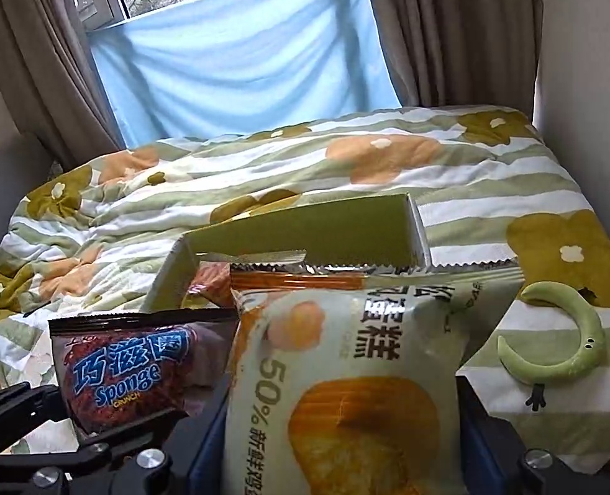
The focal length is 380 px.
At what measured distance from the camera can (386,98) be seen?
1435mm

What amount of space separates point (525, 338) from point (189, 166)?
107.1cm

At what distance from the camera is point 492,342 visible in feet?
1.675

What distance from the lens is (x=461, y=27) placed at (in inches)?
41.24

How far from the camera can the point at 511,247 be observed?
24.78 inches

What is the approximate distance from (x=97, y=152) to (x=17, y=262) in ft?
2.184

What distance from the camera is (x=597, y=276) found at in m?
0.519

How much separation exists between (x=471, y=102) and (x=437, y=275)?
138.7 centimetres

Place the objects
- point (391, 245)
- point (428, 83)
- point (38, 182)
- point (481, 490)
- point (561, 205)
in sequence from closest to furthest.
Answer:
point (481, 490)
point (391, 245)
point (561, 205)
point (428, 83)
point (38, 182)

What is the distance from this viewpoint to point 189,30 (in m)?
1.315

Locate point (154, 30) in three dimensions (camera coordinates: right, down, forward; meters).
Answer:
(-0.639, -0.913, 1.309)

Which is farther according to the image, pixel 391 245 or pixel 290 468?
pixel 391 245

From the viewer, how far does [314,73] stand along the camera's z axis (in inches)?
55.17

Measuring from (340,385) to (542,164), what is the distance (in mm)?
930

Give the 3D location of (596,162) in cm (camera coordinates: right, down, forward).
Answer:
(76.8, -25.4, 78.3)

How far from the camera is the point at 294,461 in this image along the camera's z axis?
74mm

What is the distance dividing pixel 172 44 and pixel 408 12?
3.057 ft

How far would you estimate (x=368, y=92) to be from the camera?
1.427 meters

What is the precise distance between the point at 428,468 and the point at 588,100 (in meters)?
1.114

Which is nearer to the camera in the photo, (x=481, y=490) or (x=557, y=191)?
(x=481, y=490)

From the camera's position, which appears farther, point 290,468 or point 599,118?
point 599,118

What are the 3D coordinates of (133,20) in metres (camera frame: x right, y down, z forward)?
(-0.734, -0.965, 1.278)

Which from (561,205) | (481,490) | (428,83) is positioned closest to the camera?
(481,490)
